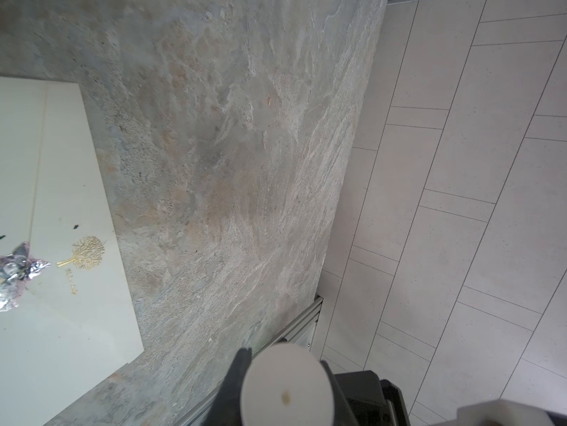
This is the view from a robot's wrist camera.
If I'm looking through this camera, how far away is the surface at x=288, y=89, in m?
0.324 m
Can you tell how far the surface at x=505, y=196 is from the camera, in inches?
19.7 in
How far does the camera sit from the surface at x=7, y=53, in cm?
12.1 cm
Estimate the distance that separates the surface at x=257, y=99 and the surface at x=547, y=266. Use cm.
61.4 cm
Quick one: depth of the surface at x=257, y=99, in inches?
11.0 in
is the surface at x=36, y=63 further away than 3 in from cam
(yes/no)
yes
